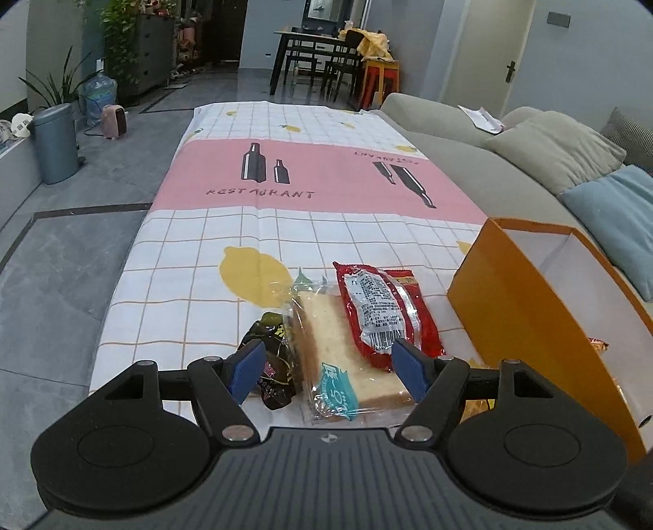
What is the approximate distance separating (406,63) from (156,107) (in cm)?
232.0

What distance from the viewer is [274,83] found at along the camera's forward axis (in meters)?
2.746

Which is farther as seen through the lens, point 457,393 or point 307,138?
point 307,138

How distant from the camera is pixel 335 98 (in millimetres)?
2979

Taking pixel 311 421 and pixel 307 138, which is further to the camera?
pixel 307 138

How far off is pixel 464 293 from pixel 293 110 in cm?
78.9

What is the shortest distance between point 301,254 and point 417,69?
2669 millimetres

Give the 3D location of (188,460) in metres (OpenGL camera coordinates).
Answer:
(-0.028, -0.037, -0.048)

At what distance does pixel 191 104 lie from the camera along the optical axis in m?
2.171

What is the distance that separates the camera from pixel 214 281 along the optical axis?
299 mm

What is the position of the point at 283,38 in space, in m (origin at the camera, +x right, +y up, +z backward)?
(-0.481, 2.445, -2.454)

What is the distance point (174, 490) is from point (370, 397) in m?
0.188

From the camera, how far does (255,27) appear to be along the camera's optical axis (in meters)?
3.366

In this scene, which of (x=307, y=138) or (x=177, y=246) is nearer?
(x=177, y=246)

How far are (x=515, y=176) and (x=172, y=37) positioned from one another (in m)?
3.800

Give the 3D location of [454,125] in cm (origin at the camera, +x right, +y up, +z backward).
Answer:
(49.2, 58.0, -102.7)

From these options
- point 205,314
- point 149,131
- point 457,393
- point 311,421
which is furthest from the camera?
point 149,131

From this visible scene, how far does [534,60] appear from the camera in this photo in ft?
3.686

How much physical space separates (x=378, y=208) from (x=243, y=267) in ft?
0.810

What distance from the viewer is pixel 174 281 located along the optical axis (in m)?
0.288

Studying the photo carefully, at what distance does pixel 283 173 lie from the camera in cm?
50.1

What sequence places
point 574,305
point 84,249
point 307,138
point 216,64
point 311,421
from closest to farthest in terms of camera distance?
1. point 311,421
2. point 574,305
3. point 307,138
4. point 84,249
5. point 216,64

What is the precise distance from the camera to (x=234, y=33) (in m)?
3.622
